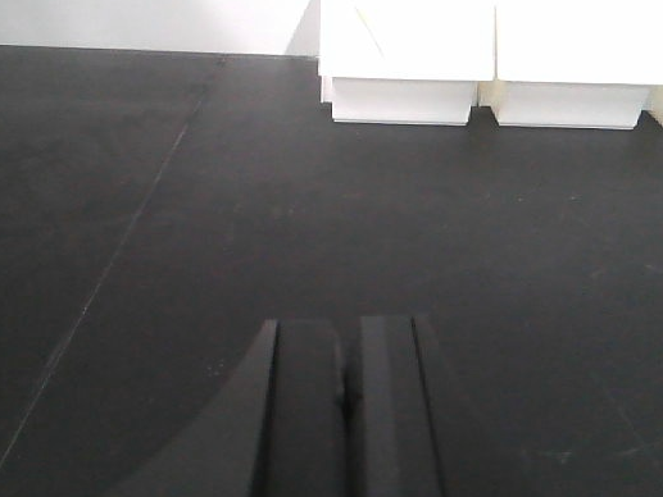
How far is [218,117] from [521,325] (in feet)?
1.19

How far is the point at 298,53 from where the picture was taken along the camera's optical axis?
0.77 m

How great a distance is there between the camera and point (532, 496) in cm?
7.2

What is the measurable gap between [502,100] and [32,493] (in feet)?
1.56

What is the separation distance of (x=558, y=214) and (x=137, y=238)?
0.970 ft

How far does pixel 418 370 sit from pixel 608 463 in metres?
0.23

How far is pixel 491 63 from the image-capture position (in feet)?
1.78

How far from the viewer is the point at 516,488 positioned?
7.3 centimetres

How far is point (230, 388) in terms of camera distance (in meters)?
0.09

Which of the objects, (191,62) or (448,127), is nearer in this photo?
(448,127)

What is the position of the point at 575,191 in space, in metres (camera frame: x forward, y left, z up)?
(0.488, -0.189, 0.044)

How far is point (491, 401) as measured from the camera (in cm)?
31.4

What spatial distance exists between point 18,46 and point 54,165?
0.35 metres

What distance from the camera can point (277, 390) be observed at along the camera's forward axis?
95 mm

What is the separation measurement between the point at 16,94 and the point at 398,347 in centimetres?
65.0

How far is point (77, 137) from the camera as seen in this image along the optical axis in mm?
556

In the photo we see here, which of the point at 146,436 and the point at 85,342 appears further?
the point at 85,342

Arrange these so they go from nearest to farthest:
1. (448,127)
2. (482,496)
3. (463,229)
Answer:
(482,496) → (463,229) → (448,127)

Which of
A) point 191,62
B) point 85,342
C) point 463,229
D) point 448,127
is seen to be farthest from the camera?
point 191,62

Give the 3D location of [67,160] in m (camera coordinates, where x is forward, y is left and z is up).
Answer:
(0.519, 0.214, 0.072)

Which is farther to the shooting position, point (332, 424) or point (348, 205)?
point (348, 205)

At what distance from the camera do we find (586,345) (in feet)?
1.14

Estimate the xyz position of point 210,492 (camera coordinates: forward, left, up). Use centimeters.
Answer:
(7.1, 1.3, -2.6)
